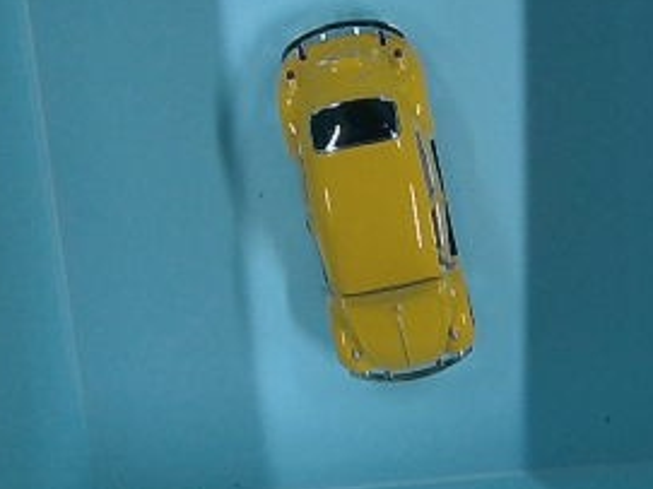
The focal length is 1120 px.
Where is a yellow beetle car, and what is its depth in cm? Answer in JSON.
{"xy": [355, 104], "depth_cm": 34.1}
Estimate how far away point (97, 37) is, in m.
0.36
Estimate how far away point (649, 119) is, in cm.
38.7
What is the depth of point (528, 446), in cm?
41.7
